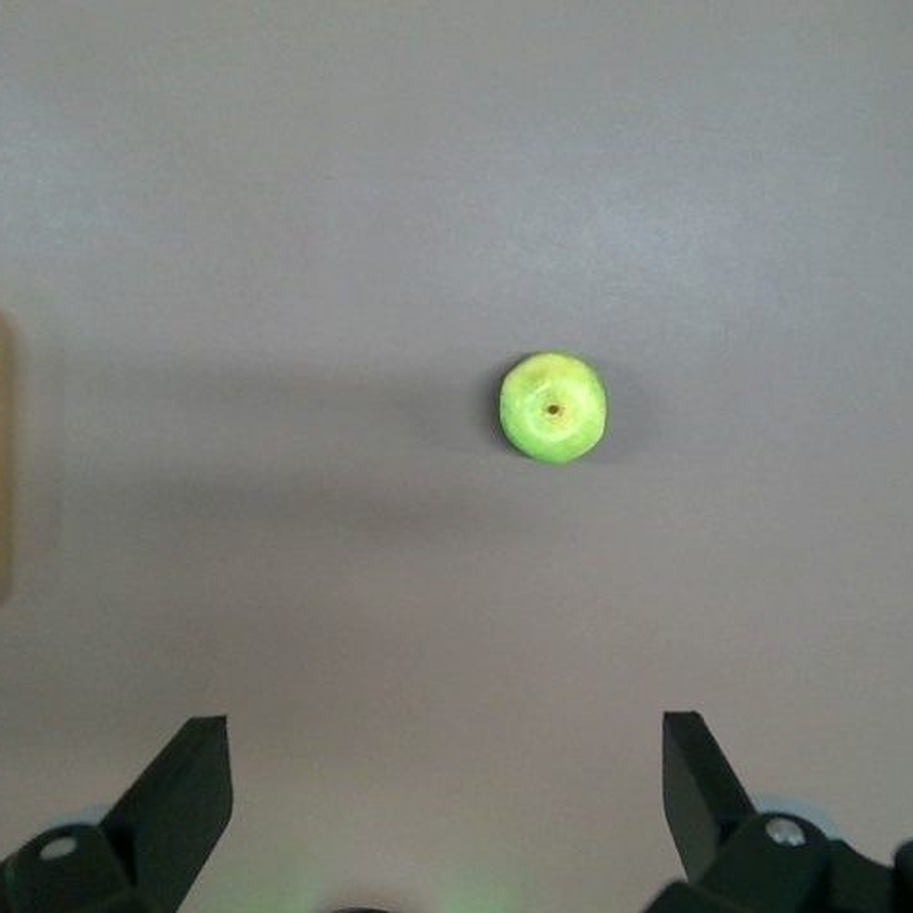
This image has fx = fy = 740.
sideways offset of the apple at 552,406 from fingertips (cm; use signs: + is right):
+5.4
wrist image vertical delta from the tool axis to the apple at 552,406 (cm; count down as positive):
-5.6
